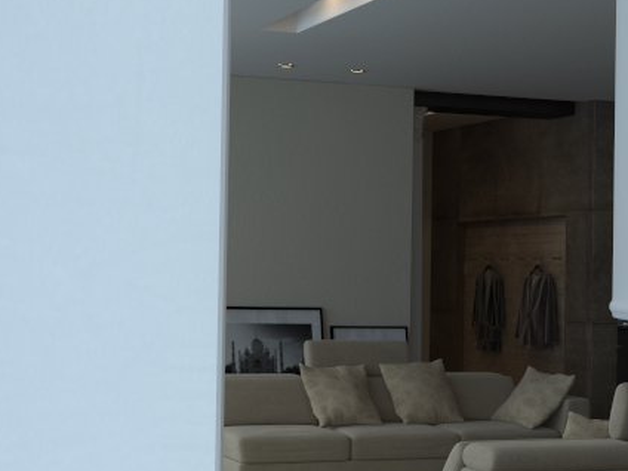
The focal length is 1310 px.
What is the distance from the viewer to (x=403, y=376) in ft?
30.2

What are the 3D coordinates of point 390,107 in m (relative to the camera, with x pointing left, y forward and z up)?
(-0.63, 11.12, 1.07)

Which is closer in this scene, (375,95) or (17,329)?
(17,329)

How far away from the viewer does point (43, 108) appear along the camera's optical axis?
62cm

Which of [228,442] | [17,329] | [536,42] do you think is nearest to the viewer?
[17,329]

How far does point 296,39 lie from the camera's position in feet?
29.4

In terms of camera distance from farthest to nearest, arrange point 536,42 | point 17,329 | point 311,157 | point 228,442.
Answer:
1. point 311,157
2. point 536,42
3. point 228,442
4. point 17,329

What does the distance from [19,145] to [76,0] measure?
8 cm

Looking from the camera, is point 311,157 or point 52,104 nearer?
point 52,104

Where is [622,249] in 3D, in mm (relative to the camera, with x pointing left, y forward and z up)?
(-300, 1317, -14)

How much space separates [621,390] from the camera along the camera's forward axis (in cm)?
598

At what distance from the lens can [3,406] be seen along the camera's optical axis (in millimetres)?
610

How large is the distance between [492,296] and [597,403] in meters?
1.93

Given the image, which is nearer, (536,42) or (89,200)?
(89,200)

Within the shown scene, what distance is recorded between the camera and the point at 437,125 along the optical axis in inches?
549

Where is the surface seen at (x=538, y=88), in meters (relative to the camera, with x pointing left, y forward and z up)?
(-1.86, 11.21, 1.23)

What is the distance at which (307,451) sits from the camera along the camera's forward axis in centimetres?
834

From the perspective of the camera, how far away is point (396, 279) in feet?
36.4

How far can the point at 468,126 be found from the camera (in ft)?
45.6

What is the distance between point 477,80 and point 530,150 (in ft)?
7.20

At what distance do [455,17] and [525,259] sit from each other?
5252 mm

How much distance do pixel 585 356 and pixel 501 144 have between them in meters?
2.48

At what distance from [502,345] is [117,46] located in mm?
12941
